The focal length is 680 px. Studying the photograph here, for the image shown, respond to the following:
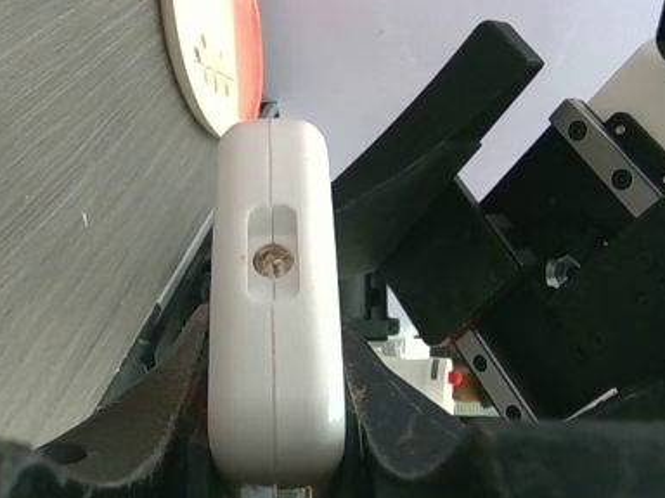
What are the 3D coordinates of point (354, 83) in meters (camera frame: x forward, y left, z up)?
(0.749, -0.023, 0.182)

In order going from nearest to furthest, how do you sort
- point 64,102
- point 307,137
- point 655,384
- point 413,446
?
point 413,446 < point 307,137 < point 655,384 < point 64,102

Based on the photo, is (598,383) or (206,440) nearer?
(206,440)

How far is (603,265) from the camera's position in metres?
0.20

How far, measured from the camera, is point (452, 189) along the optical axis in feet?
0.76

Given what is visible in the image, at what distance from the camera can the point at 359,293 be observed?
1.560ft

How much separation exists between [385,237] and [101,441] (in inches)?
6.58

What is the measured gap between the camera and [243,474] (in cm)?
8.3

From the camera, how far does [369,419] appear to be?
89 millimetres

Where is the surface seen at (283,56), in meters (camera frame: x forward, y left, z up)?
(0.742, 0.055, 0.212)

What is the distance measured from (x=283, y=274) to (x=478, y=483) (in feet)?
0.16

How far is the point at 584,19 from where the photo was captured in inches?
26.38

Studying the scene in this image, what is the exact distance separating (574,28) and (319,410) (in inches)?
26.94

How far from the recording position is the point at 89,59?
39.9 cm

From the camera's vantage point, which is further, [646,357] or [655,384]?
[646,357]

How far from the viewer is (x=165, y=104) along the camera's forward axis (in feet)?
1.63

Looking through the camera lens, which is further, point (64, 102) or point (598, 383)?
point (64, 102)

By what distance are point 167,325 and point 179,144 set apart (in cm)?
14.3

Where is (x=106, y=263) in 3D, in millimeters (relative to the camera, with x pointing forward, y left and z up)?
(413, 140, -9)

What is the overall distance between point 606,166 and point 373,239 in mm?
76

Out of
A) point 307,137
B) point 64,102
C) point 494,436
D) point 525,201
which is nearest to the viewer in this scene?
point 494,436

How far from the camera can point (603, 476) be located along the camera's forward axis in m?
0.04

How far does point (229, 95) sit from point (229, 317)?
1.802ft
